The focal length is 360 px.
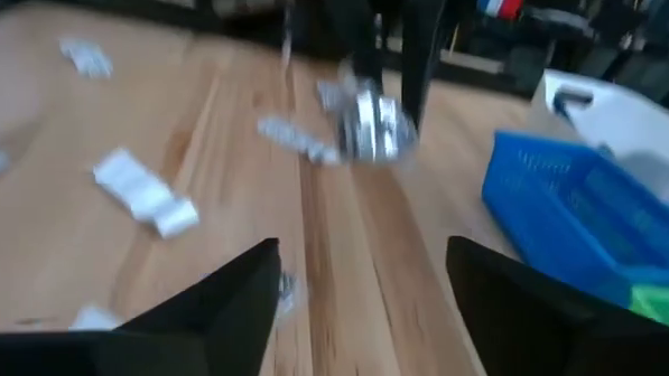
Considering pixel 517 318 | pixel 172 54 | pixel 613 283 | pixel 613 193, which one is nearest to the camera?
pixel 517 318

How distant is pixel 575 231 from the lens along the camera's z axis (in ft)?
0.712

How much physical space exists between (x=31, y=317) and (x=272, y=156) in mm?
186

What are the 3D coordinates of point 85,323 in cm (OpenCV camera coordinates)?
(-11.0, 6.0, 15.9)

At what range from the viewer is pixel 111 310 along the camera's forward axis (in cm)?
17.0

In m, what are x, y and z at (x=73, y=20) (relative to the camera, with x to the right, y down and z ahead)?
(-0.306, -0.196, 0.422)

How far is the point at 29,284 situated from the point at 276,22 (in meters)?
0.438

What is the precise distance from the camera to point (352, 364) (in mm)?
178

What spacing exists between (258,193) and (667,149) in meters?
0.444

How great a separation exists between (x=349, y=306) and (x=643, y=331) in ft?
0.539

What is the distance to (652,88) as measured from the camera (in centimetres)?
387.7

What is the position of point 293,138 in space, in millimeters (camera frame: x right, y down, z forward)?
(-38, -45, 332)

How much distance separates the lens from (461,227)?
0.942 feet

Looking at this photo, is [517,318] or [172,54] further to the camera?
[172,54]

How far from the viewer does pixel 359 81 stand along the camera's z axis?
0.487ft

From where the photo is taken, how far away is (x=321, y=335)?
186 millimetres

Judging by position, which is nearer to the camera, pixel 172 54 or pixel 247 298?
pixel 247 298

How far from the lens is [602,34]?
231.7cm

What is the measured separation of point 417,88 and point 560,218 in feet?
0.505

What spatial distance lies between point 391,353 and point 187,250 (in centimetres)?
12.6

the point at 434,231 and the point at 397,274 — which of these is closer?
the point at 397,274

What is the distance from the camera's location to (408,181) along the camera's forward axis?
1.057 ft

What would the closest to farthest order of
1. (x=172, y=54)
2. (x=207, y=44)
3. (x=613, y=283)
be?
(x=613, y=283) < (x=172, y=54) < (x=207, y=44)
